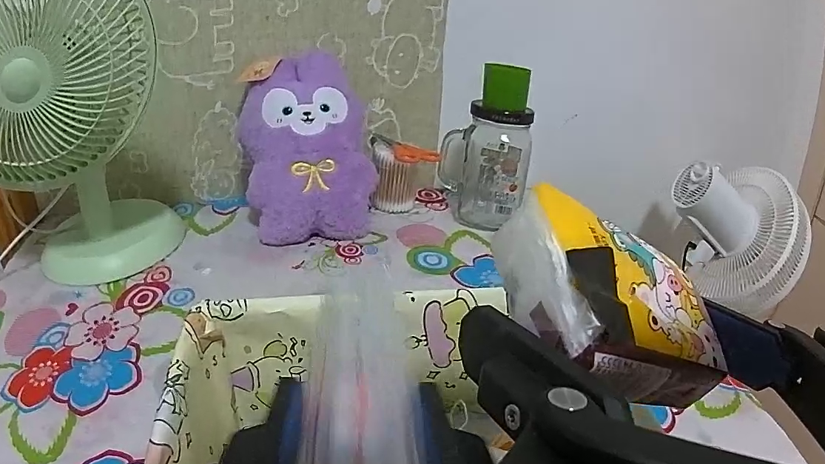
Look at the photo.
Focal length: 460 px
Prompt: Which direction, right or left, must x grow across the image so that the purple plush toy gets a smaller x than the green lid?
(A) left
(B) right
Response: B

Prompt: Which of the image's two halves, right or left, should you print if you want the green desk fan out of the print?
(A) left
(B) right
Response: B

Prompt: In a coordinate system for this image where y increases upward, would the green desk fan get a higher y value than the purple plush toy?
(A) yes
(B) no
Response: A

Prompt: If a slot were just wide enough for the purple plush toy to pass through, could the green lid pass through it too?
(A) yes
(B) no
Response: A

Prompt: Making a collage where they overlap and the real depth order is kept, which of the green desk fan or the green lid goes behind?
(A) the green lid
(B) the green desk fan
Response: A

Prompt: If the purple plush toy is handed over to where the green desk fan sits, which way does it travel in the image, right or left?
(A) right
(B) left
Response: B

